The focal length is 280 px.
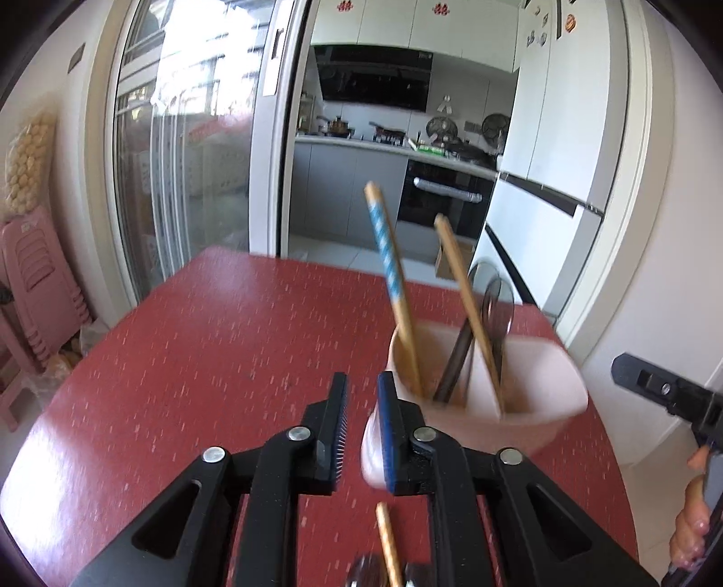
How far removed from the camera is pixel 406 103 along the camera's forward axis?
1.76m

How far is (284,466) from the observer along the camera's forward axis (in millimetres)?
60

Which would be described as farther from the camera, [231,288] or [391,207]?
[391,207]

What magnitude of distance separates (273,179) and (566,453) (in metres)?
0.65

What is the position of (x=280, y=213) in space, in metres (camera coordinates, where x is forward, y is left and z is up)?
(0.530, 0.172, 0.196)

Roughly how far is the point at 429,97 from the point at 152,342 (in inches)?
93.28

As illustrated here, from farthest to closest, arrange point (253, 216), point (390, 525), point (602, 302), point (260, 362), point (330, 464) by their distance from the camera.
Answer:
point (253, 216)
point (602, 302)
point (260, 362)
point (390, 525)
point (330, 464)

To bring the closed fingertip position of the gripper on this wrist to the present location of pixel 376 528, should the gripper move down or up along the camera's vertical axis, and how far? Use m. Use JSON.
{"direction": "down", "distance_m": 0.149}

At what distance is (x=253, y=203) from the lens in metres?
0.50

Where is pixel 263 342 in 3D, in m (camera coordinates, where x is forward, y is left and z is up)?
(0.347, 0.133, -0.044)

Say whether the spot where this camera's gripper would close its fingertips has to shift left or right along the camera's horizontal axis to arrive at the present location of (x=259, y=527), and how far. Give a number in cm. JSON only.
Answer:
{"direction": "left", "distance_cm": 2.1}

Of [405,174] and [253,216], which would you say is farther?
[405,174]

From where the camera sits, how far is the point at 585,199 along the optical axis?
0.42m

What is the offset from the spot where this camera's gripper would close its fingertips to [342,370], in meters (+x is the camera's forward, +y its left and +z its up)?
(0.199, 0.027, -0.039)

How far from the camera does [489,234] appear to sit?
46.85 inches

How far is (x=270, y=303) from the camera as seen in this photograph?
419mm

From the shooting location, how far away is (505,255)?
91.0cm

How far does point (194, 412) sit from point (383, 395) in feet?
0.81

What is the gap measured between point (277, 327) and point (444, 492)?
351 mm

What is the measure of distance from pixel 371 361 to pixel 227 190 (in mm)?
528

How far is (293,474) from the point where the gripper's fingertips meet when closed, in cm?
7.3

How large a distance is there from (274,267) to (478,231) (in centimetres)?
165.3

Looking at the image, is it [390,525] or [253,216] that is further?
[253,216]

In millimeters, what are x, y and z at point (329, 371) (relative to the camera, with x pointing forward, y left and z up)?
(324, 42, -75)

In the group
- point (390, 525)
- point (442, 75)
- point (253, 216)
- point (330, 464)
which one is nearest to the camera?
point (330, 464)

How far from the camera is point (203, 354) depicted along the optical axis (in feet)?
1.01

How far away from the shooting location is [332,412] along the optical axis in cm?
8.7
